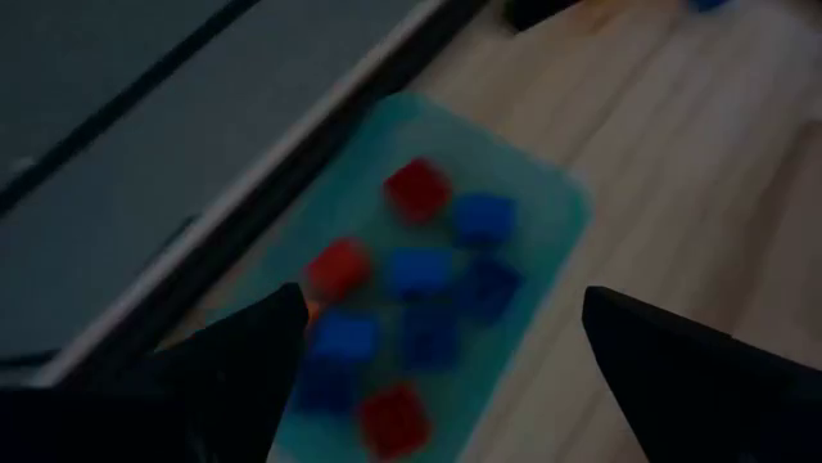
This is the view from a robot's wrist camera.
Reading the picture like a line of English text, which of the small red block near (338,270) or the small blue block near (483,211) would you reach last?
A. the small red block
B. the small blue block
B
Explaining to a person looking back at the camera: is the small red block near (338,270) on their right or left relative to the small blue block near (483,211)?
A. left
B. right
B
